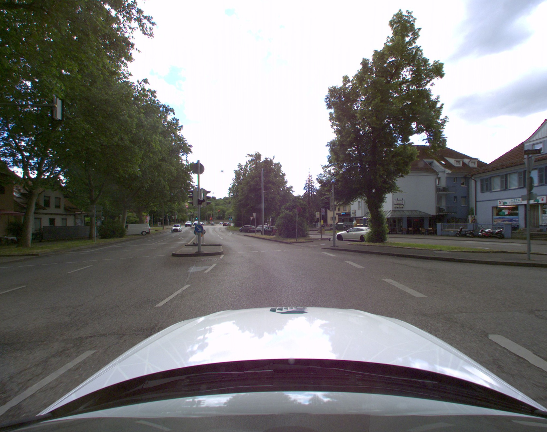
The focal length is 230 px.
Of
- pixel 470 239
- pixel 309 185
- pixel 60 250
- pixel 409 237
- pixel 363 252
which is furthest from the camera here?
pixel 309 185

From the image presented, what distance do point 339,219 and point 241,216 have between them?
105 feet

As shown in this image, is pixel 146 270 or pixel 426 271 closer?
pixel 426 271

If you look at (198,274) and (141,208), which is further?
(141,208)

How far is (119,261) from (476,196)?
115 feet

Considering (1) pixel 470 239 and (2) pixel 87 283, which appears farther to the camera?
(1) pixel 470 239

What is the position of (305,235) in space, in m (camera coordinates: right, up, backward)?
(3.49, -2.06, -23.77)

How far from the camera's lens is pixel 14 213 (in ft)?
71.8

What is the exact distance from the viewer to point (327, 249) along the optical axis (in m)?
13.5

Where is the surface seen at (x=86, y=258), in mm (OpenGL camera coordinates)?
(-9400, -2111, -12024)

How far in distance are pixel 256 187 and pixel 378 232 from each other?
1652 inches

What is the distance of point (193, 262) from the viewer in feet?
31.4

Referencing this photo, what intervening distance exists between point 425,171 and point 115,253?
1408 inches

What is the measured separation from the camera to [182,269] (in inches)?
320

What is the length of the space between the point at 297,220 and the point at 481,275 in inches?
634

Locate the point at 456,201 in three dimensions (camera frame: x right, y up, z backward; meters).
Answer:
(26.89, 2.06, -32.01)

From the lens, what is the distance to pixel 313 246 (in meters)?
15.3

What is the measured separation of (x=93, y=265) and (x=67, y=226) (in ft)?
98.0

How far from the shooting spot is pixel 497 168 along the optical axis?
23.3 metres

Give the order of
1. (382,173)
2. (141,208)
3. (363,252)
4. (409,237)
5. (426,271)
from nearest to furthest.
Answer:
(426,271) < (363,252) < (382,173) < (409,237) < (141,208)

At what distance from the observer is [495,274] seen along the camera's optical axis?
634cm

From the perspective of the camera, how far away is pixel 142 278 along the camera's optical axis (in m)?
6.84

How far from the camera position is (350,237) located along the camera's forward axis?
2214cm
